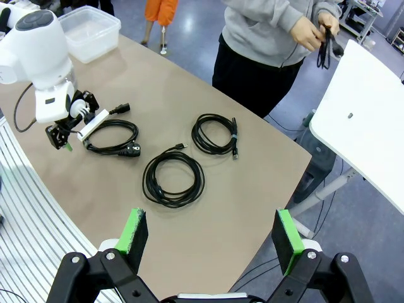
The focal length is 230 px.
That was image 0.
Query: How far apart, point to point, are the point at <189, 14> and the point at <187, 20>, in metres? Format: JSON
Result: {"estimate_m": 0.201}
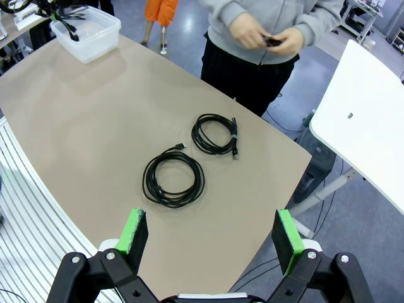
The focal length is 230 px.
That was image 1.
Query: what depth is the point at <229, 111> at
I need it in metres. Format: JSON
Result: {"estimate_m": 0.709}
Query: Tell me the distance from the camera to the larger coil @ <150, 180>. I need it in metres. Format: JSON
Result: {"estimate_m": 0.549}
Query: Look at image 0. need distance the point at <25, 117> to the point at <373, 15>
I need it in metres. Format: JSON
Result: {"estimate_m": 4.775}
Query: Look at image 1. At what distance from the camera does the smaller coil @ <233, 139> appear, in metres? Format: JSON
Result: {"estimate_m": 0.634}
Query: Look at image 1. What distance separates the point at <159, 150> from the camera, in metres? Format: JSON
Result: {"estimate_m": 0.609}
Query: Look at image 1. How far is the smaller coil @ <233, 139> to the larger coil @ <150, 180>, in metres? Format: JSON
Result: {"estimate_m": 0.254}
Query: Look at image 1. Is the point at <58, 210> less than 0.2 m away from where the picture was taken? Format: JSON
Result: {"estimate": false}
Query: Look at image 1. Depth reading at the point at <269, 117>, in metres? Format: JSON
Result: {"estimate_m": 1.927}
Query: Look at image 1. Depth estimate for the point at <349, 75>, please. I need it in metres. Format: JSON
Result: {"estimate_m": 0.971}
